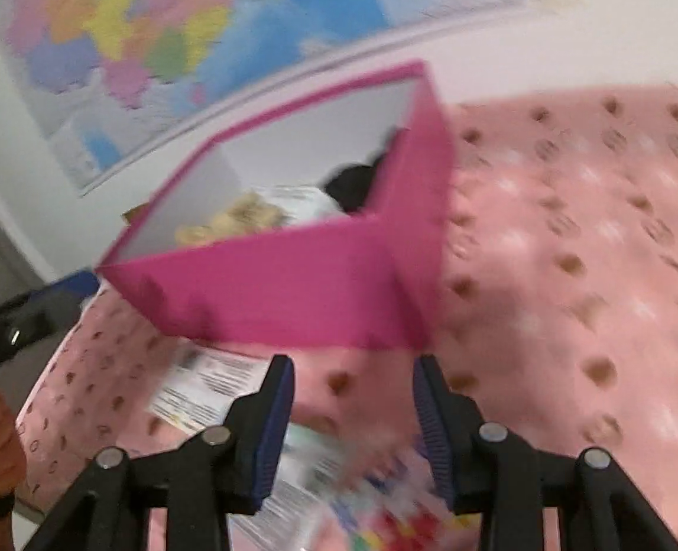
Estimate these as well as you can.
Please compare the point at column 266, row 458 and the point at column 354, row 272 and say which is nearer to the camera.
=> the point at column 266, row 458
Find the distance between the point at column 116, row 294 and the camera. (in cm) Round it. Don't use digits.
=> fifty centimetres
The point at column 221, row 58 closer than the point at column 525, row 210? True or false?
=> false
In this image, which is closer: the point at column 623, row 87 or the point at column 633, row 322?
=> the point at column 633, row 322
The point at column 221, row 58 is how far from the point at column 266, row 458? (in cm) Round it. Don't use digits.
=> forty-five centimetres
